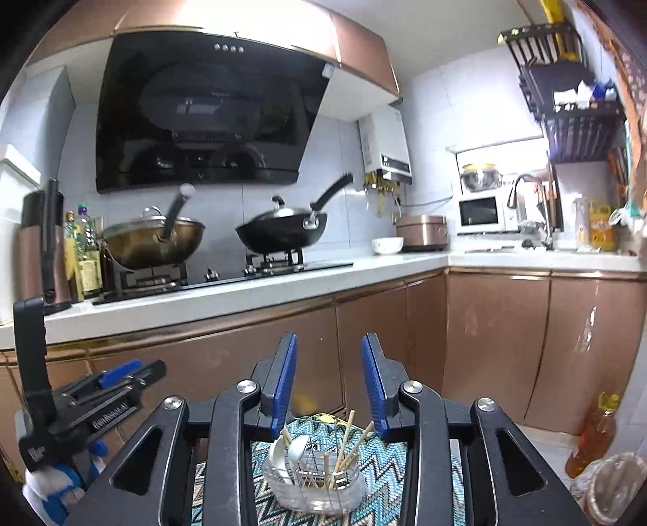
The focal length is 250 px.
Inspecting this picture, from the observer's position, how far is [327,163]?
1.275 meters

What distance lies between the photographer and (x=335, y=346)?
60.1 centimetres

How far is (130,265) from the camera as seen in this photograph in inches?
20.26

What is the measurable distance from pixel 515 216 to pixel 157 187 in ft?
5.592

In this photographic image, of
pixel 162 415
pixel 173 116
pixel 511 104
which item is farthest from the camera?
pixel 511 104

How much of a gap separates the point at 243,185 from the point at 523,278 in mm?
1187

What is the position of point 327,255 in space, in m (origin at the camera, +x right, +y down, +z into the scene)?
(-0.007, -0.099, 1.281)

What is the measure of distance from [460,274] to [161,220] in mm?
1027

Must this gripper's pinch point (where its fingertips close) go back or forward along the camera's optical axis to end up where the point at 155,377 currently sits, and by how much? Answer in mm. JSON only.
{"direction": "forward", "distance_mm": 43}

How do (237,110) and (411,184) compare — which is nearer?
(237,110)

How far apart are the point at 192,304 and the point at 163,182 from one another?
2.165 ft

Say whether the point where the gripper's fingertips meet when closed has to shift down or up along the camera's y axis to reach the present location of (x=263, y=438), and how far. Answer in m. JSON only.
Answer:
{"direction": "down", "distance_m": 0.017}

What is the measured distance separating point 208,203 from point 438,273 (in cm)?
97.2

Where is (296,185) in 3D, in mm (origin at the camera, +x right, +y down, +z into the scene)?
(-159, -439, 1165)

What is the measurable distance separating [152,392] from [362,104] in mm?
1484

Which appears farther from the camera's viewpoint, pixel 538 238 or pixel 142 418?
pixel 538 238

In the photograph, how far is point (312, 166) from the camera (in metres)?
1.220

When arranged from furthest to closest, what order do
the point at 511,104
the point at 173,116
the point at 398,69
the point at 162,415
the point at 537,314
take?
the point at 398,69
the point at 511,104
the point at 537,314
the point at 173,116
the point at 162,415

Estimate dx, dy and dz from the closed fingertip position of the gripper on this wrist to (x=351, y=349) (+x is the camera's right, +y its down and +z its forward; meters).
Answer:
(0.057, 0.158, 0.507)

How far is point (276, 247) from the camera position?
0.773 metres

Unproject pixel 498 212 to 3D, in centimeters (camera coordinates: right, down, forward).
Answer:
(94.6, -35.2, 112.8)

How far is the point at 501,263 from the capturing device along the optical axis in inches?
29.98

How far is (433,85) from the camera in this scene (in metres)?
1.287

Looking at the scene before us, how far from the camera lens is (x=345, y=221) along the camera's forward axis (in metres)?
1.352

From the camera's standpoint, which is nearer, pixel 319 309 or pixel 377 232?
pixel 319 309

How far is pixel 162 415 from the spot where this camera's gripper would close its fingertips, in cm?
9.1

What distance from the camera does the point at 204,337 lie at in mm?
408
